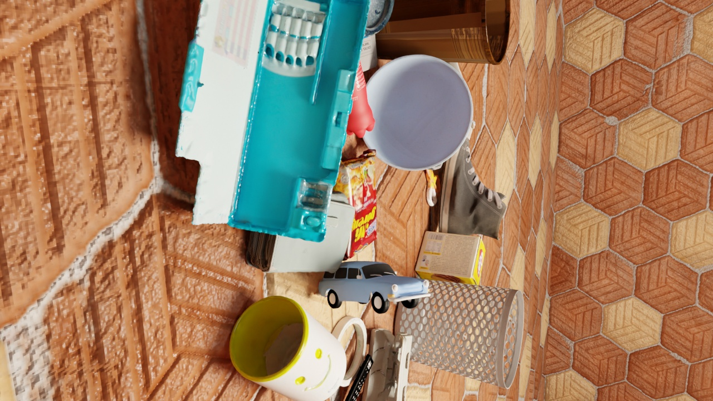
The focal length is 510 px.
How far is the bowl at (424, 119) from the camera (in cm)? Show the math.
Endpoints: (416, 54), (416, 170)
True span ≈ 16.0 cm
Span in the image = 170 − 54 = 116 px
Distance = focal length × true span / span in the image = 510 × 16.0 / 116 = 70.3 cm
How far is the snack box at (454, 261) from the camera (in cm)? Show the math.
Endpoints: (418, 253), (483, 261)
True span ≈ 11.8 cm
Span in the image = √((483 − 418)² + (261 − 253)²) = 65 px
Distance = focal length × true span / span in the image = 510 × 11.8 / 65 = 92.6 cm
